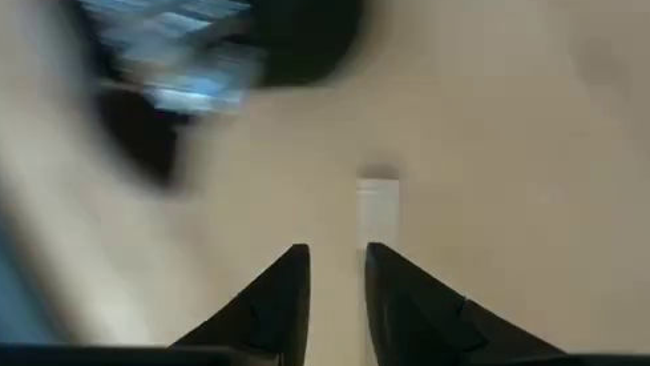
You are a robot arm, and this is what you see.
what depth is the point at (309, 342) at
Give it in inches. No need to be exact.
12 in

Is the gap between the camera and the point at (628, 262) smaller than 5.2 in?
no

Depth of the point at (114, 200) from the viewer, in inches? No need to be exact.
14 in

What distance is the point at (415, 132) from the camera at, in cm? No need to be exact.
23 cm

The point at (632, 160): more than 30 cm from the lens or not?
no

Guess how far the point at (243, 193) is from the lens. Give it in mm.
291 mm

